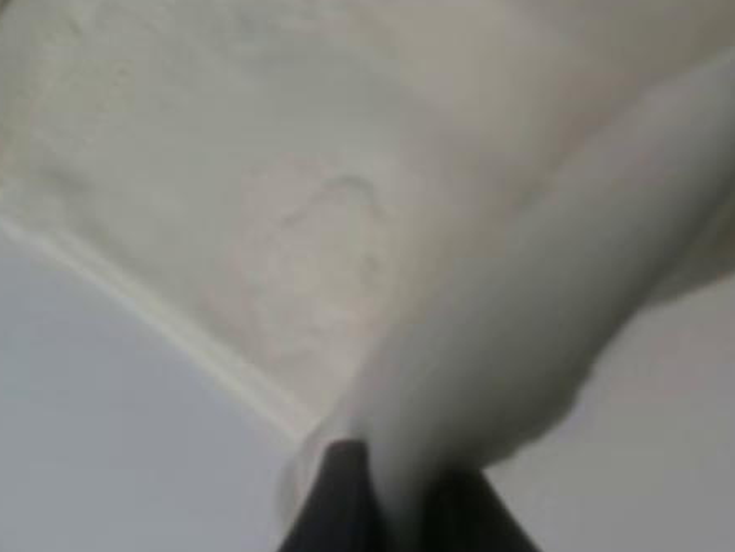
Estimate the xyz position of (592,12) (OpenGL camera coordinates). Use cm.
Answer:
(4.5, 5.3, -20.3)

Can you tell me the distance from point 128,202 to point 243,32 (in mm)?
46

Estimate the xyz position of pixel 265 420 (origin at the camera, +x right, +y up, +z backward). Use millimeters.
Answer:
(-22, -31, -220)

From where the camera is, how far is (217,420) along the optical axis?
222 mm

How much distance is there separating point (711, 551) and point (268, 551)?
0.297ft

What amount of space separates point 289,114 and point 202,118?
2.0 cm

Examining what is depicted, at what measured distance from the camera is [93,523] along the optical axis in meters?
0.228

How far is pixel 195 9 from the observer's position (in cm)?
21.9

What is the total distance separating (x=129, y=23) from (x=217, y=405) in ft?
0.287

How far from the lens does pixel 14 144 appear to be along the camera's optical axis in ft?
0.751

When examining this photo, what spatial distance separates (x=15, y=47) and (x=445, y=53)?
9.8cm

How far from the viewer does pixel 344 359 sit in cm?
21.6

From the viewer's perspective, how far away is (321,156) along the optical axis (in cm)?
21.5

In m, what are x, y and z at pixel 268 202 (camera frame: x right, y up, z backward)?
(-0.022, 0.016, -0.218)

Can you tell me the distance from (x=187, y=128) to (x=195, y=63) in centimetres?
1.4

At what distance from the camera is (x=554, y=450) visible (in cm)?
20.8

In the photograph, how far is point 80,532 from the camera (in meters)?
0.229

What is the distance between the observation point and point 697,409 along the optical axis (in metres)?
0.202
